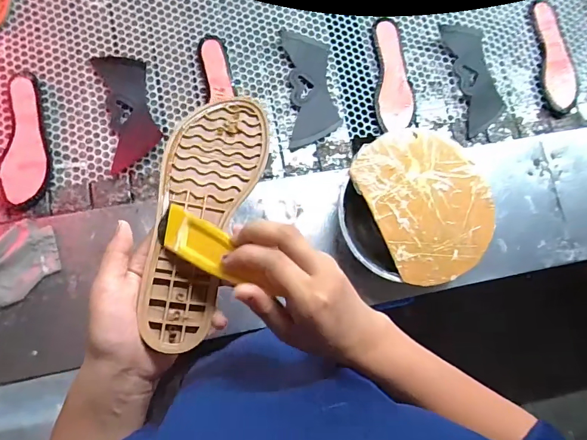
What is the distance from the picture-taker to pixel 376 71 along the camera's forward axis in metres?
0.748

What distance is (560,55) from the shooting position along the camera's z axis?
0.786 meters

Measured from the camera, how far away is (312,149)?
0.719 metres

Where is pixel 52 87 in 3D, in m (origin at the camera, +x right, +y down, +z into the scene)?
(-0.419, -0.231, 0.691)

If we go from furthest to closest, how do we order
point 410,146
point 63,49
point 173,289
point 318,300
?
1. point 63,49
2. point 410,146
3. point 173,289
4. point 318,300

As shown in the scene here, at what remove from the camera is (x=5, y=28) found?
0.699m

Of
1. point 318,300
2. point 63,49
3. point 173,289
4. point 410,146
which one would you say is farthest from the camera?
point 63,49

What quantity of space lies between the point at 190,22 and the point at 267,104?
210mm

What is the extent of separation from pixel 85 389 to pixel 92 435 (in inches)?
1.43

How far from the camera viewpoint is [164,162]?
0.354m

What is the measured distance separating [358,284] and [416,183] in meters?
0.185

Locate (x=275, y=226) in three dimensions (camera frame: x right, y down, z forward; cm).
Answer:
(-1.3, 0.5, 27.7)

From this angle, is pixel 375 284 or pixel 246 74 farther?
pixel 246 74

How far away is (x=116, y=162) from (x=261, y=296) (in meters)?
0.518

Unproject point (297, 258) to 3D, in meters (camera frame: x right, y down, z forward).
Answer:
(0.003, 0.026, 0.272)

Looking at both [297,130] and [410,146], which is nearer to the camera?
[410,146]

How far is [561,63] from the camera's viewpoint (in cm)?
78.3

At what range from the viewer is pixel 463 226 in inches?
24.33

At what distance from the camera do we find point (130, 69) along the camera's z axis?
0.709 metres

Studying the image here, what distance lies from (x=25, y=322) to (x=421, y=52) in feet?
2.724

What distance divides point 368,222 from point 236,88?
33.8 centimetres

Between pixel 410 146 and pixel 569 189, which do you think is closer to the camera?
pixel 410 146

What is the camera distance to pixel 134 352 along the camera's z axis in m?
0.289
